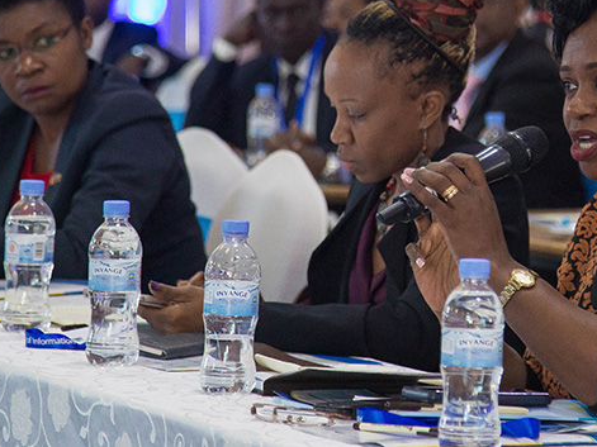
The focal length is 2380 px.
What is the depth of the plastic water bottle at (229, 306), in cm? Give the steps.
Edge pixels: (234, 220), (227, 393)
Actual size across the view ≈ 24.4 cm
Size in pixels = √((234 - 227)² + (393 - 220)²) = 173 px
Distance = focal length × actual size / size in pixels = 2380 × 24.4 / 173 = 335.7 cm
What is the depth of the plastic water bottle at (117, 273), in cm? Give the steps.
Edge pixels: (116, 200), (112, 364)
Actual size across the view ≈ 24.8 cm
Size in pixels = √((116 - 112)² + (364 - 200)²) = 164 px
Distance = focal length × actual size / size in pixels = 2380 × 24.8 / 164 = 359.9 cm
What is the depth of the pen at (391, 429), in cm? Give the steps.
Edge pixels: (353, 427), (437, 432)
Actual size across the view ≈ 9.9 cm
Size in pixels = √((437 - 353)² + (432 - 427)²) = 84 px
Distance = focal length × actual size / size in pixels = 2380 × 9.9 / 84 = 280.5 cm
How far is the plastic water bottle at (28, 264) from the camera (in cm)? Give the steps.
Edge pixels: (31, 179), (26, 329)
Actual size across the view ≈ 27.1 cm
Size in pixels = √((31 - 26)² + (329 - 179)²) = 150 px
Distance = focal length × actual size / size in pixels = 2380 × 27.1 / 150 = 430.0 cm
